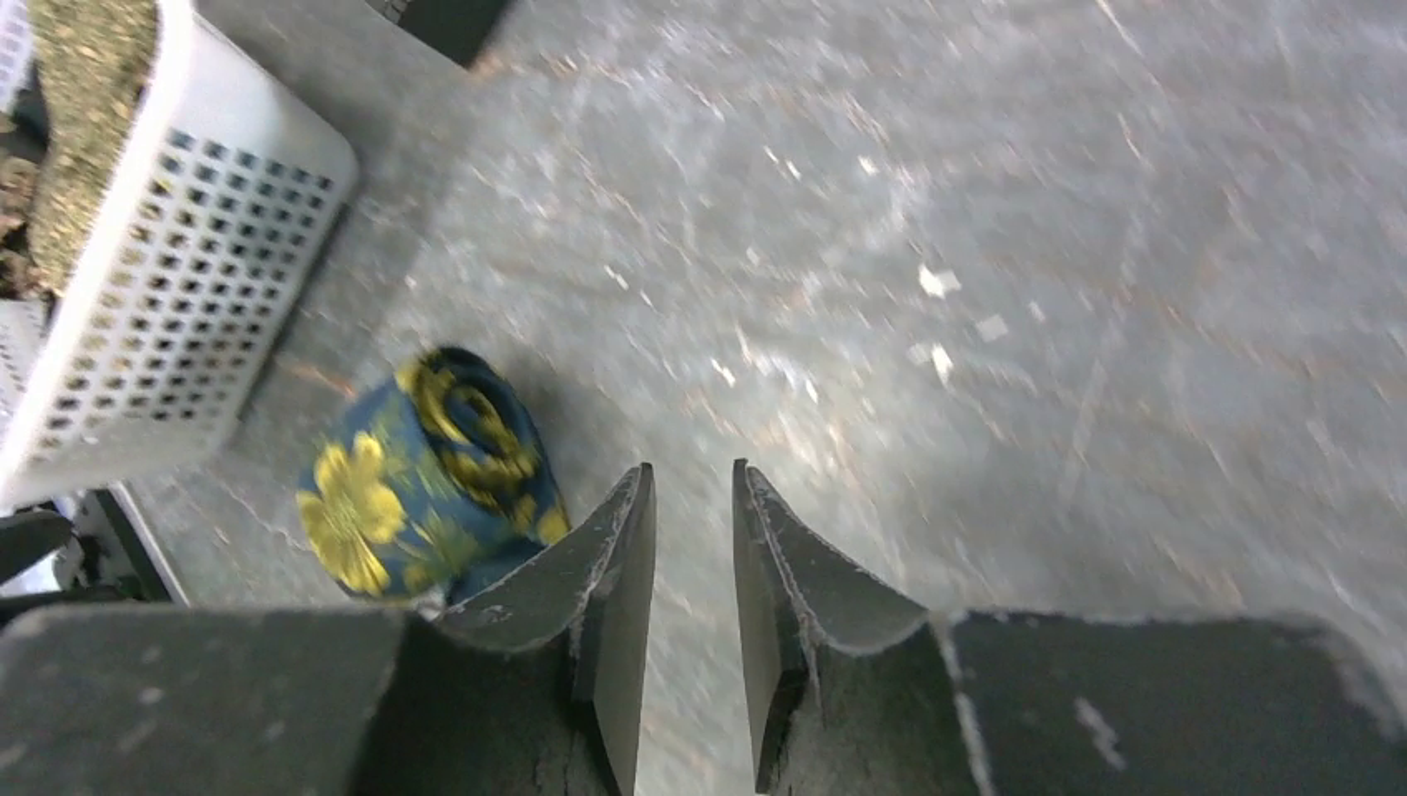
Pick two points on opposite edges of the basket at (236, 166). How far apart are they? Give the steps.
Real size ≈ 20.7 cm
Edge pixels: (55, 493), (267, 74)
Size in the image = √((267 − 55)² + (493 − 74)²) = 470 px
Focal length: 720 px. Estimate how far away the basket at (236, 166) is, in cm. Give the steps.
Depth = focal length × real size / size in the image = 720 × 20.7 / 470 = 31.7 cm
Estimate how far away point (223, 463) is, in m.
0.399
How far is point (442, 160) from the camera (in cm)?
33.4
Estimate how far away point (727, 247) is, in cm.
25.9
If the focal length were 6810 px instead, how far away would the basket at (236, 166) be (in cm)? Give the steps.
Depth = focal length × real size / size in the image = 6810 × 20.7 / 470 = 299.9 cm
